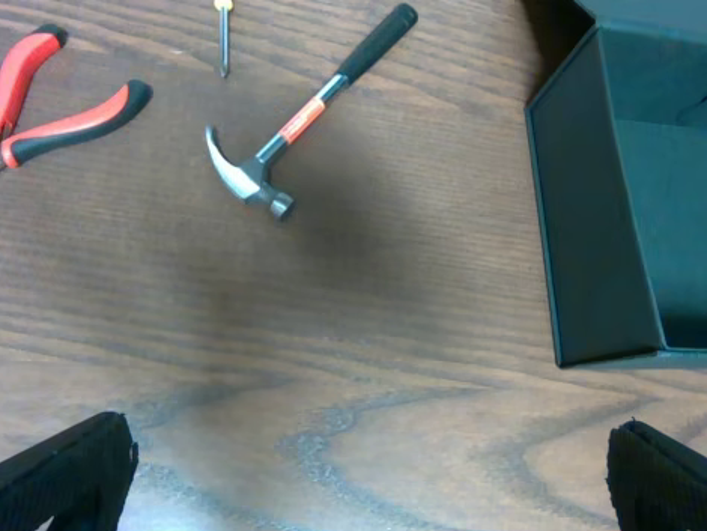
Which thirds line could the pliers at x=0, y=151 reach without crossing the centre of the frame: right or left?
left
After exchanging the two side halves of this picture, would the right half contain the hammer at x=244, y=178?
yes
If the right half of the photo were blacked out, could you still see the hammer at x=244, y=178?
yes
